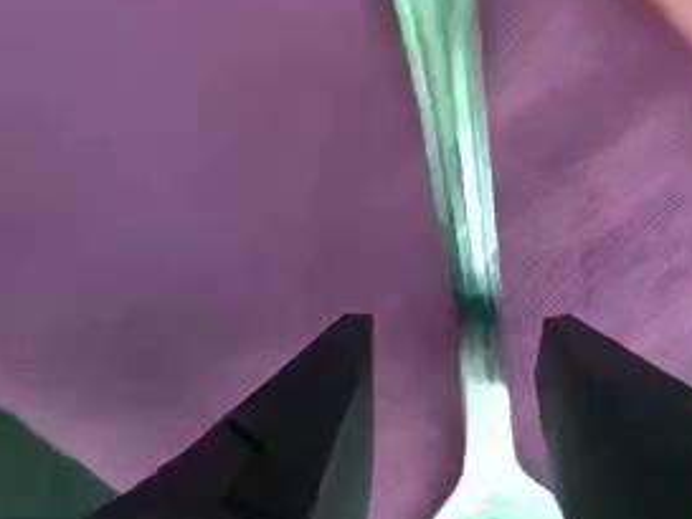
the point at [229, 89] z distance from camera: 0.111 m.
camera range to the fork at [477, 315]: 0.117 m.
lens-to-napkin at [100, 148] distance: 0.112 m.
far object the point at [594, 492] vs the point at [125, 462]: The point at [125, 462].
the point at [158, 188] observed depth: 0.114 m.
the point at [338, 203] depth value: 0.115 m.
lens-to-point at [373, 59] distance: 0.110 m.
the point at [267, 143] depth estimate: 0.113 m.
